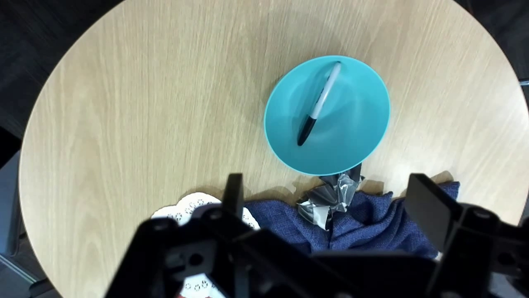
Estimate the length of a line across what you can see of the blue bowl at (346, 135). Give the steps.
Actual size ≈ 16.6 cm
Edge pixels: (281, 160), (372, 69)
Size in pixels = √((372 − 281)² + (160 − 69)²) = 129 px
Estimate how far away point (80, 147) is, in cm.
45.9
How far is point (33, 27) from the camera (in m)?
1.05
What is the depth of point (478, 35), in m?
0.43
